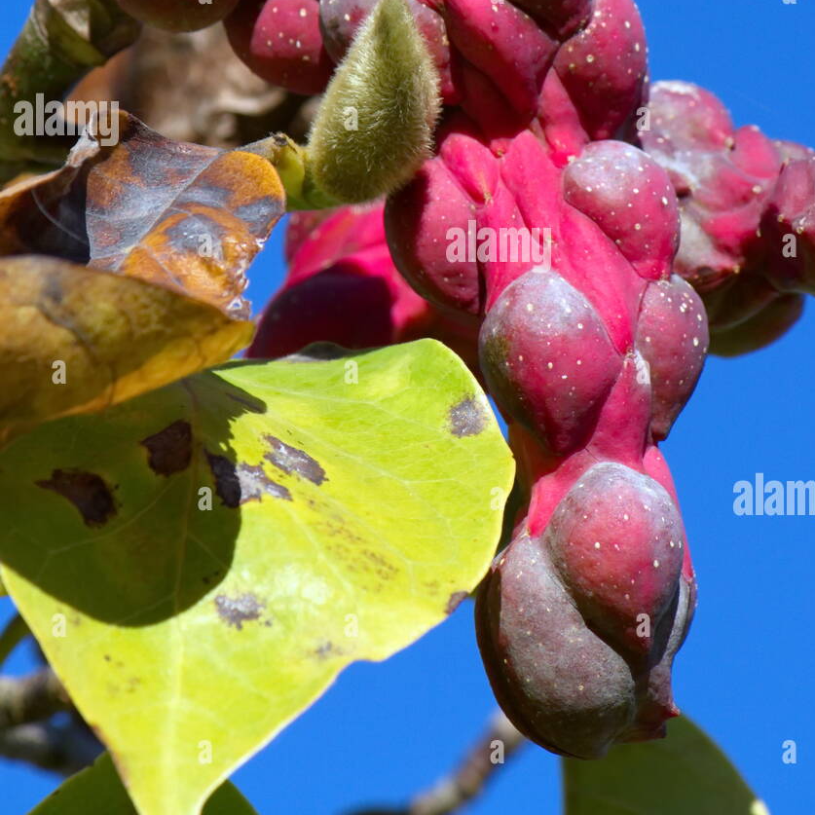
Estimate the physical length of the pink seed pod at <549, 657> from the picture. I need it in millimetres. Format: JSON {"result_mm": 15}
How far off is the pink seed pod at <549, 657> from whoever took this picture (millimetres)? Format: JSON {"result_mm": 154}
